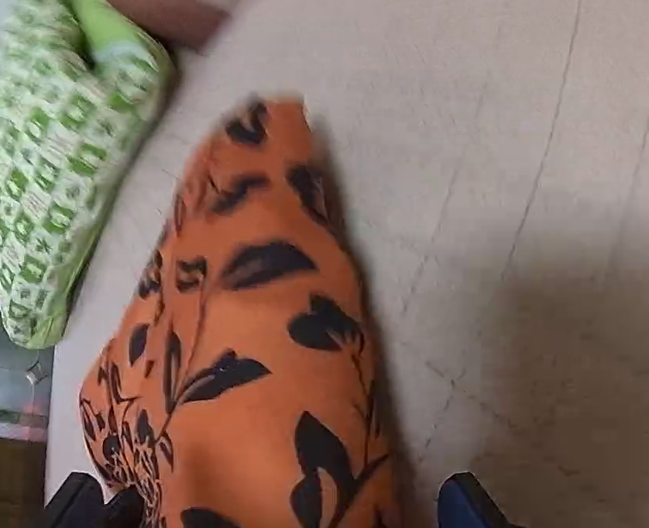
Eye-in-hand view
Query: How far apart, point to point, are the bare quilted bed cover at (607, 146) and the point at (178, 493)?
Result: 176 mm
Query: Nearer to camera: the point at (479, 343), or the point at (452, 115)?
Result: The point at (479, 343)
Query: How far is the bare quilted bed cover at (607, 146) from me, looking through this camera?
Result: 126 mm
Query: How far is the point at (452, 115) to the point at (340, 33)?
Result: 120 mm
